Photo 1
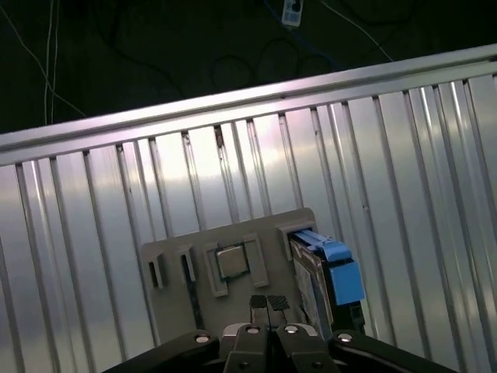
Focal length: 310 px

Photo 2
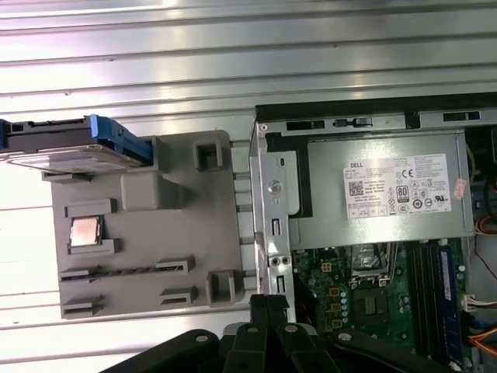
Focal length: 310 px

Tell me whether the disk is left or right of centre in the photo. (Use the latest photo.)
left

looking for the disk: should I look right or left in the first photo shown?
right

